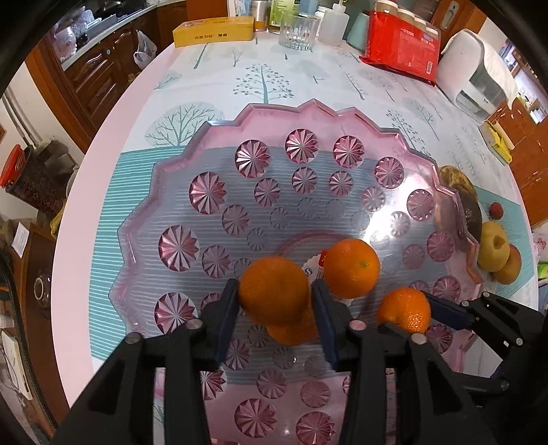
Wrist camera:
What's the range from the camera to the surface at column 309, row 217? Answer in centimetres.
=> 18.1 cm
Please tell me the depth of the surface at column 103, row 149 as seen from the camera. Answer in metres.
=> 0.195 m
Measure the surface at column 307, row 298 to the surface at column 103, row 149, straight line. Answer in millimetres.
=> 296 mm
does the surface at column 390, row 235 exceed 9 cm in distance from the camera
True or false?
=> true
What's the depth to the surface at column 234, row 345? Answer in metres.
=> 0.128 m
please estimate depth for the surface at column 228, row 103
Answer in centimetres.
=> 23.3 cm
